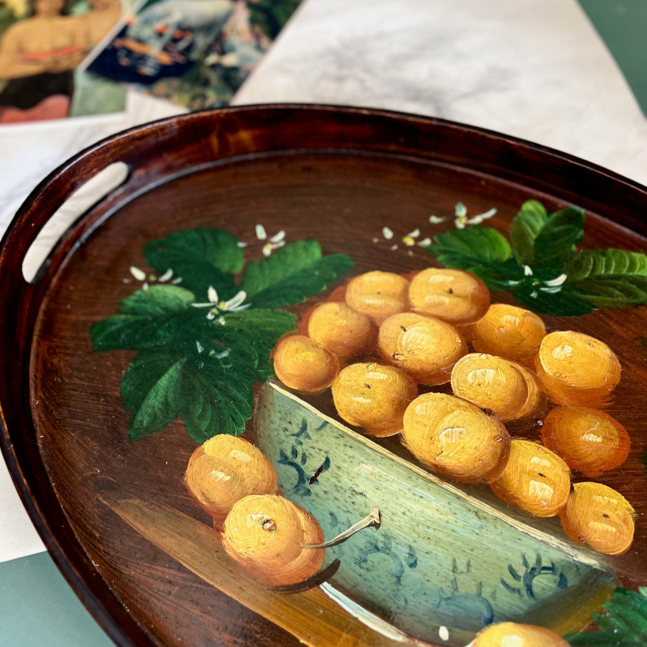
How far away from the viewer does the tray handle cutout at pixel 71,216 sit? about 54.2 cm
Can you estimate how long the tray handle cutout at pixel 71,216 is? about 8.5 cm
